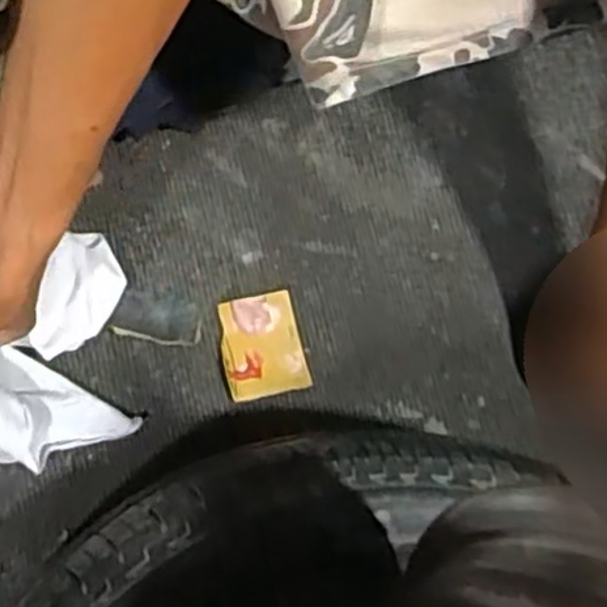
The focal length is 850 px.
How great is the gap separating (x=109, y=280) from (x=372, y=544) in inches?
9.36

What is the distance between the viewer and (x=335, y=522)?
0.47m

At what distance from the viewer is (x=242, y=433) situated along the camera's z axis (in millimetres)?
606

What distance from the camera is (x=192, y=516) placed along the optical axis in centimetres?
45.8

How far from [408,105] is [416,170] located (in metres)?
0.05

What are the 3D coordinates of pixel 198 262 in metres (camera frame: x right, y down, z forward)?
(-0.077, -0.030, 0.617)

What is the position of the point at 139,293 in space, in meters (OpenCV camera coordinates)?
(-0.117, -0.007, 0.597)

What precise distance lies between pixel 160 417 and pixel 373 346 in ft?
0.53

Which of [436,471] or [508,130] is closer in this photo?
[436,471]

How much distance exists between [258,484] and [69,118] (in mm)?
221

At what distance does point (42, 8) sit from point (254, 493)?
27.4cm

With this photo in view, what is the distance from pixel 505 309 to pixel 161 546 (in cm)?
32.3

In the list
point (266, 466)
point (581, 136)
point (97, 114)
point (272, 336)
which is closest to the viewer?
point (97, 114)

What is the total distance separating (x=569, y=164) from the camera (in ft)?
2.27

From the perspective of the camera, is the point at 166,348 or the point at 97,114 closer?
the point at 97,114

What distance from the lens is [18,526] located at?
56.1 cm

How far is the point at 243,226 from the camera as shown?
630 millimetres

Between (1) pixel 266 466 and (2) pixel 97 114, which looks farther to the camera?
(1) pixel 266 466

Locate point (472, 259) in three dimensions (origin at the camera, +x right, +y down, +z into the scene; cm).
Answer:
(12.0, -3.5, 66.0)

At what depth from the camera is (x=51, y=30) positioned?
0.34m

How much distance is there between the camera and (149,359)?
0.60 meters

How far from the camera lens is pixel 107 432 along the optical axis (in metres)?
0.57

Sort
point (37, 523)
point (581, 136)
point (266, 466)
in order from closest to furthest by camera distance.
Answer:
point (266, 466), point (37, 523), point (581, 136)
